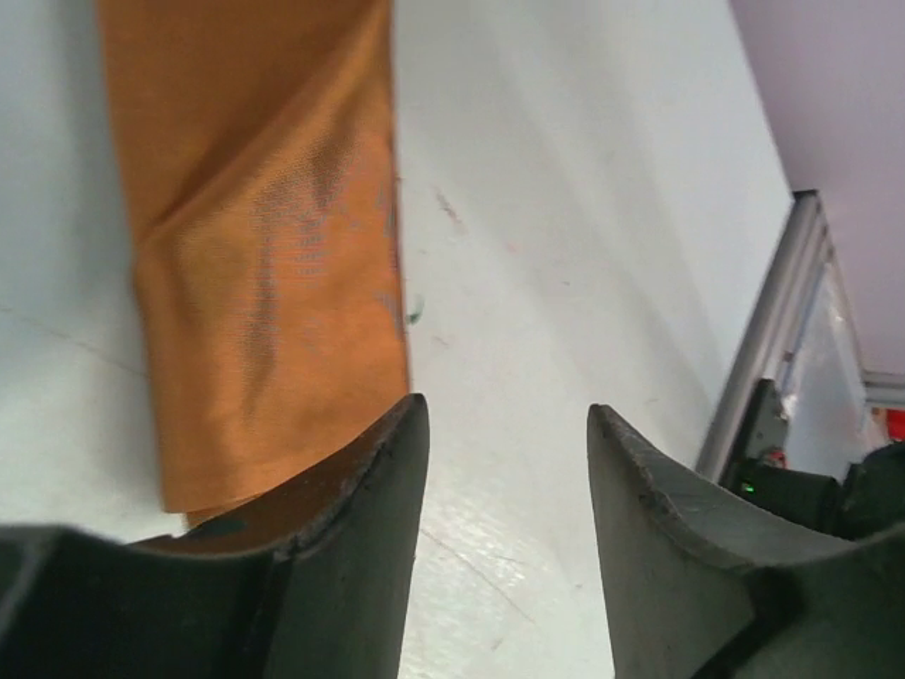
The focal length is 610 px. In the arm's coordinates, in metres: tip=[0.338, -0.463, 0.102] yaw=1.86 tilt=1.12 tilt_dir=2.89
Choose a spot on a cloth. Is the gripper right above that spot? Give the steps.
Cloth: at (246, 81)
Spot straight below the gripper: (329, 395)
Offset right in the image ≈ -0.030 m
Offset up in the image ≈ 0.096 m
Image right, in the arm's axes = (cos(yaw), sin(yaw)) = (cos(1.86), sin(1.86)) = (-0.285, 0.958)
Image up, in the arm's axes = (-sin(yaw), cos(yaw)) = (-0.958, -0.285)
Move = offset right × image right + offset up × image up = -0.030 × (-0.285, 0.958) + 0.096 × (-0.958, -0.285) = (-0.083, -0.056) m
Target = tip + move = (0.338, -0.463) + (-0.083, -0.056) = (0.255, -0.519) m
Length of the move = √((-0.083)² + (-0.056)²) = 0.100 m
Lined up (within 0.02 m)? 0.100 ≥ 0.02, so no
